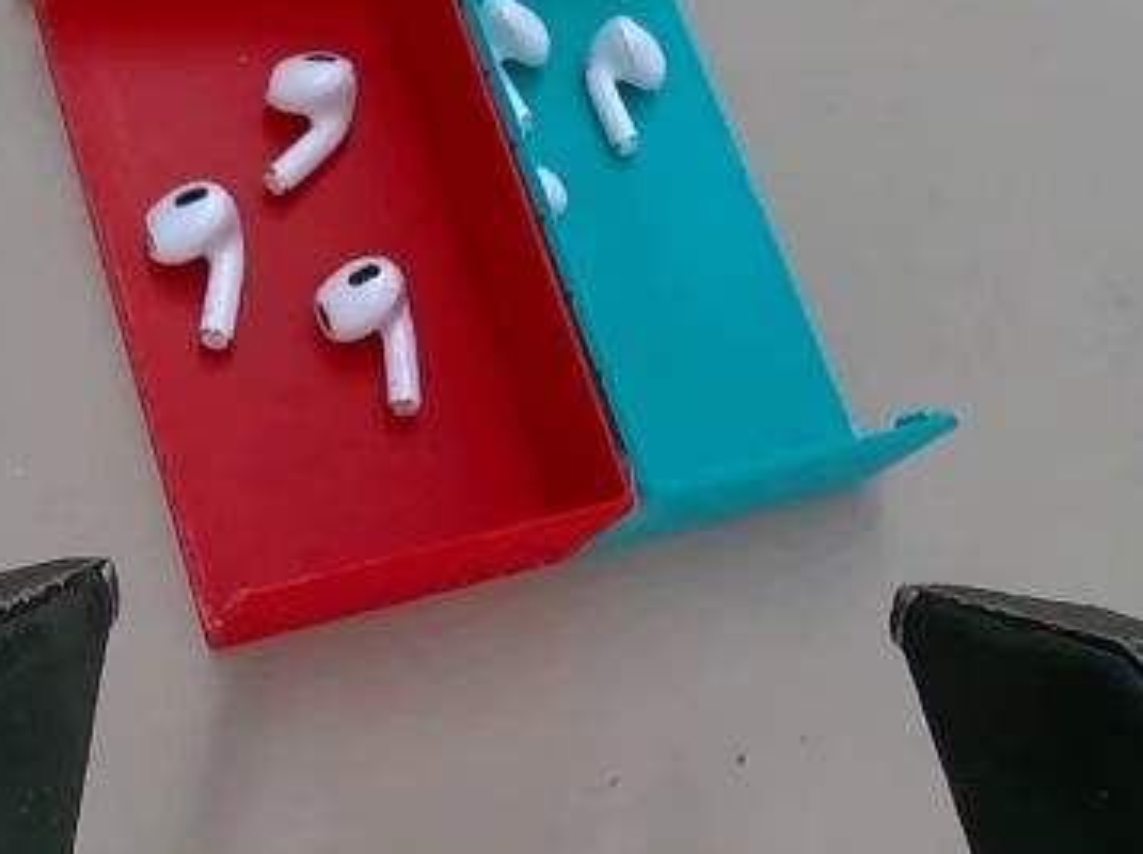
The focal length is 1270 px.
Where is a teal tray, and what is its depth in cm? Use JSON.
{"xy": [731, 411], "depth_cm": 26.1}
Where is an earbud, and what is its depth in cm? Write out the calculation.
Location: (318, 81)
Endpoints: (310, 52), (310, 174)
Apparent size = 174 − 52 = 122 px
Real size ≈ 2.4 cm
Depth = focal length × real size / apparent size = 1270 × 2.4 / 122 = 25.0 cm
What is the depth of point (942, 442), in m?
0.278
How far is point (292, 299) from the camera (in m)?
0.244
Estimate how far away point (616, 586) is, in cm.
24.7
